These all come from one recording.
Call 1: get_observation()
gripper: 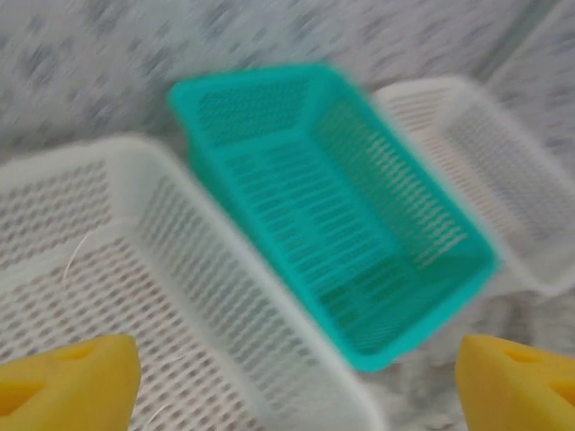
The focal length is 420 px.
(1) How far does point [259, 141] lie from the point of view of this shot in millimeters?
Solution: about 587 mm
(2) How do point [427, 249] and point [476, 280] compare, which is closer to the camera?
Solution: point [476, 280]
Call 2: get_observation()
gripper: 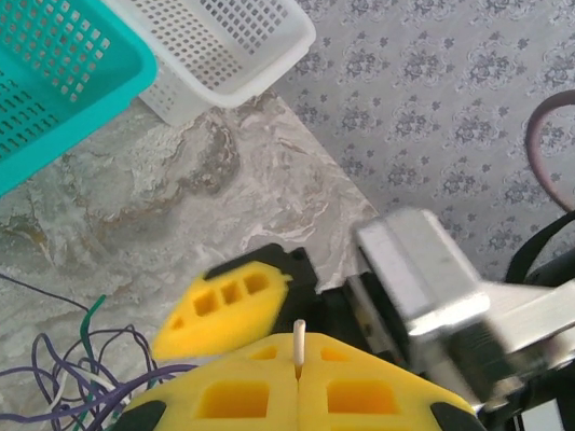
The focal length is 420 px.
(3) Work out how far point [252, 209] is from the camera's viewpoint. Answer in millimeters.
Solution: about 494 mm
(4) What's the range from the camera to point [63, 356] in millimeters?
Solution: about 319 mm
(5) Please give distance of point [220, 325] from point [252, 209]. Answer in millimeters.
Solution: about 315 mm
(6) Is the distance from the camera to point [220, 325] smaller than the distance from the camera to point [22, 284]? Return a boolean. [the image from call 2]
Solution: true
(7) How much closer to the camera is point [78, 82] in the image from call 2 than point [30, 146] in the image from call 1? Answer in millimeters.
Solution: 99 mm
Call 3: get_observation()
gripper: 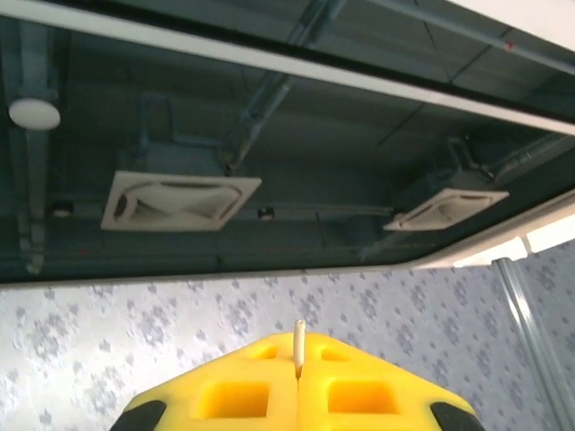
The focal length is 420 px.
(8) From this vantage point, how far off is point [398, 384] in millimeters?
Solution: about 70 mm
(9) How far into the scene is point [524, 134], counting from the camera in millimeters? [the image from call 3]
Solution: about 3593 mm
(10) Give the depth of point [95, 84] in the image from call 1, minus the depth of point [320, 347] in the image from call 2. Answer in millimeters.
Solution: 366 mm
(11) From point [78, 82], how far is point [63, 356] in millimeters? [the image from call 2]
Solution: about 236 mm
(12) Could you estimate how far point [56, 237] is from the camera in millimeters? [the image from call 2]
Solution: about 352 mm
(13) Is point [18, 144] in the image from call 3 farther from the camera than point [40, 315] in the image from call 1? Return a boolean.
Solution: true
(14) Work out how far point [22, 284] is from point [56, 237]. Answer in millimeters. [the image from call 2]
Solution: about 46 mm
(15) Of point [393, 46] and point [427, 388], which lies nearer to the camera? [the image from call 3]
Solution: point [427, 388]
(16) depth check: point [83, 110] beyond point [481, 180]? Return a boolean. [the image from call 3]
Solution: false
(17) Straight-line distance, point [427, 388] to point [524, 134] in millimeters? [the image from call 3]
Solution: about 4133 mm
